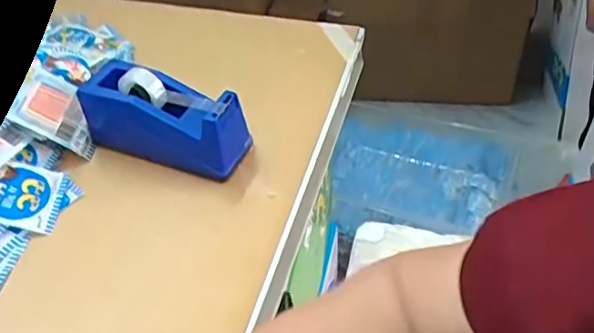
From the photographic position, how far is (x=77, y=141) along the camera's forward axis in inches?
21.66

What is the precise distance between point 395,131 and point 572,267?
0.989 meters

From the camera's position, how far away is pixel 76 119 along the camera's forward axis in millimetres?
551

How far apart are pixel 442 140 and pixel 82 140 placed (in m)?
0.784

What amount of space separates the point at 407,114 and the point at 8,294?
890mm

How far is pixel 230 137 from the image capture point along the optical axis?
51.0cm

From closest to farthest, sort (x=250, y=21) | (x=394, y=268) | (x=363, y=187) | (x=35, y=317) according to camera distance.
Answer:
(x=394, y=268), (x=35, y=317), (x=250, y=21), (x=363, y=187)

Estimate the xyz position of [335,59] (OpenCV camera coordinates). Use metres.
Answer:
(0.045, -0.123, 0.666)

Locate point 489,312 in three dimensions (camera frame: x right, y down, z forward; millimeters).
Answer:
(91, 69, 273)

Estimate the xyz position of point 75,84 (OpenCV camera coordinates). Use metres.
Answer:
(-0.222, -0.082, 0.580)

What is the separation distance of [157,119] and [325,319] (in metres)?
0.278

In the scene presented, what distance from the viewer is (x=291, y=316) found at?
0.316m

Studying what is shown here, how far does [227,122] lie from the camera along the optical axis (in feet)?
1.654

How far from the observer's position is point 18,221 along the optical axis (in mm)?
488

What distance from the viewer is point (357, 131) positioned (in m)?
1.198

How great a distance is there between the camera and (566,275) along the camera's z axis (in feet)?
0.797

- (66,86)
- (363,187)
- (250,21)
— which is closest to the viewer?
(66,86)

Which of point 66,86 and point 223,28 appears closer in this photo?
point 66,86

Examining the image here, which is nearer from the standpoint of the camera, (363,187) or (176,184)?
(176,184)

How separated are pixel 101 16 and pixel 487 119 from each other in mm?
1012

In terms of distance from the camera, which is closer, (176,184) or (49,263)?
(49,263)

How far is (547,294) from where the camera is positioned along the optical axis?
9.85 inches

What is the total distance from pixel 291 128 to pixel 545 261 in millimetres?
512
